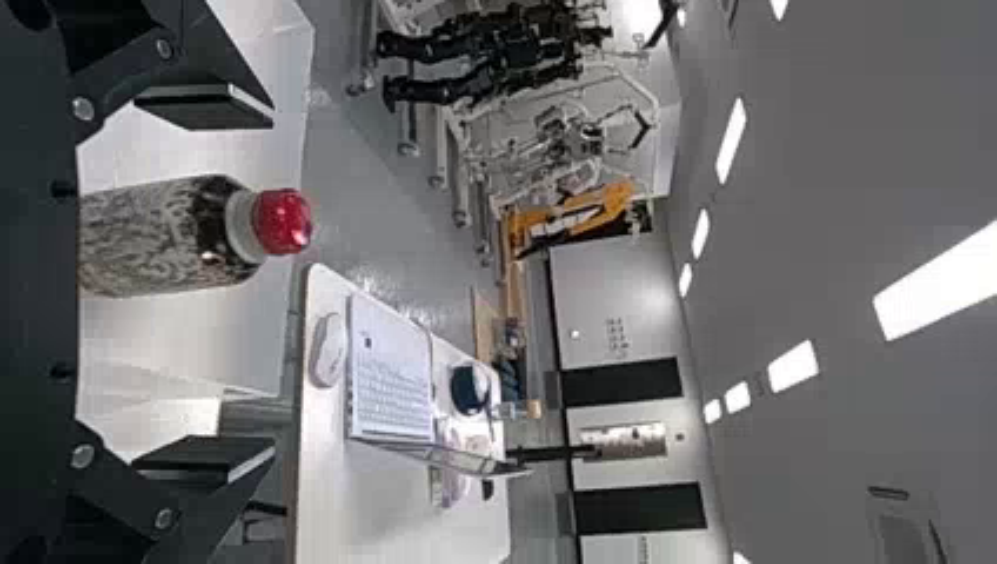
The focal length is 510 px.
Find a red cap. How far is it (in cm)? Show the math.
Pixel: (280, 210)
Edge pixels: (278, 192), (285, 253)
Size in pixels = √((285 - 278)² + (253 - 192)²) = 61 px
Actual size ≈ 3.4 cm
Distance = focal length × actual size / size in pixels = 510 × 3.4 / 61 = 28.4 cm
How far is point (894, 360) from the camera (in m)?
2.784
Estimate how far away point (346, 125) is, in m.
2.412
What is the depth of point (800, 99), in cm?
356.7
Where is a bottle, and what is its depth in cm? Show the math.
Pixel: (177, 236)
Edge pixels: (186, 180), (200, 287)
Size in pixels = √((200 - 186)² + (287 - 180)²) = 108 px
Actual size ≈ 5.9 cm
Distance = focal length × actual size / size in pixels = 510 × 5.9 / 108 = 27.9 cm
